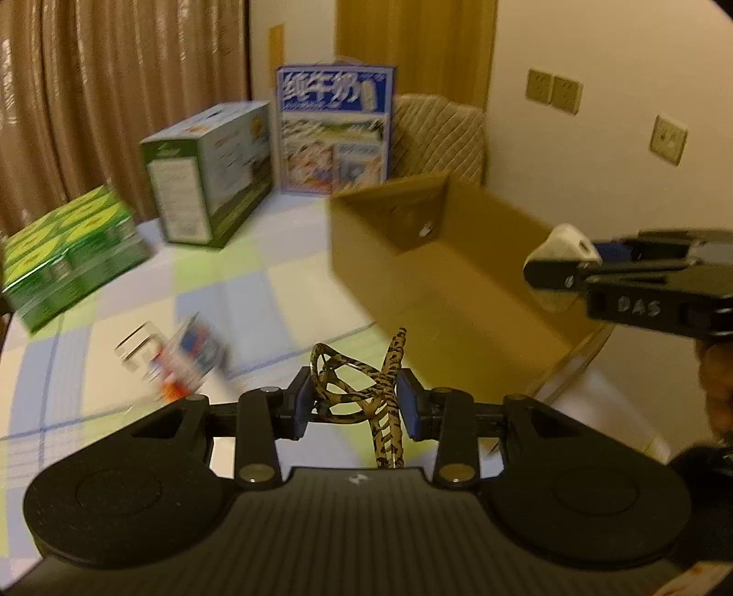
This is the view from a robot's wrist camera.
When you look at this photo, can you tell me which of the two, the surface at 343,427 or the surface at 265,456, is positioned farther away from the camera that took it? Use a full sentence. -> Given the surface at 343,427 and the surface at 265,456, the farther one from the lens is the surface at 343,427.
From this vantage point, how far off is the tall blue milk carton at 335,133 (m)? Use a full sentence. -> The distance from the camera to the tall blue milk carton at 335,133 is 0.616 m.
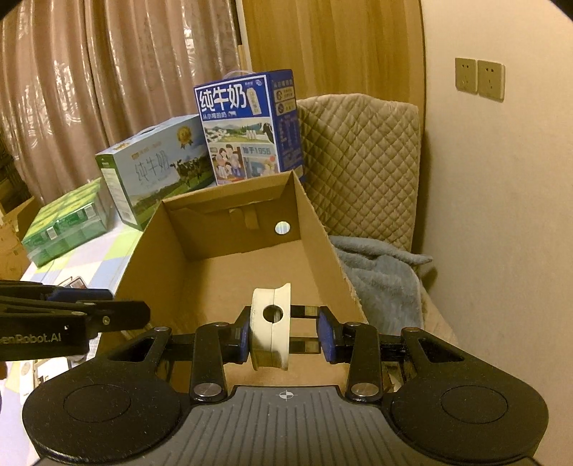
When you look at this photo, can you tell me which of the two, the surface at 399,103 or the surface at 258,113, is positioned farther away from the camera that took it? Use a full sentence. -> Given the surface at 399,103 and the surface at 258,113, the farther one from the lens is the surface at 399,103.
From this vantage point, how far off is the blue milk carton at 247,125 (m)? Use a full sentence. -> The distance from the camera to the blue milk carton at 247,125 is 0.531 m.
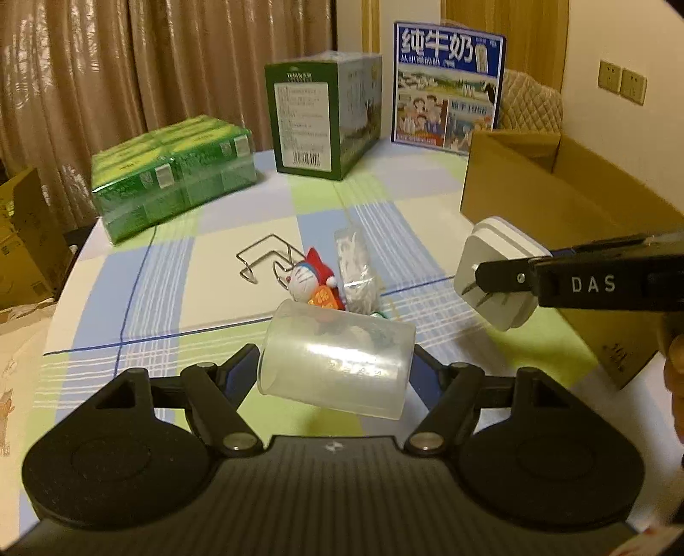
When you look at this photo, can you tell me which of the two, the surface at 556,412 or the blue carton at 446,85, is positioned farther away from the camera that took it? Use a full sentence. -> Given the surface at 556,412 and the blue carton at 446,85, the farther one from the lens is the blue carton at 446,85.
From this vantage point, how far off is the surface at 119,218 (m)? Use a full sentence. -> The distance from the camera to the surface at 119,218 is 0.387 m.
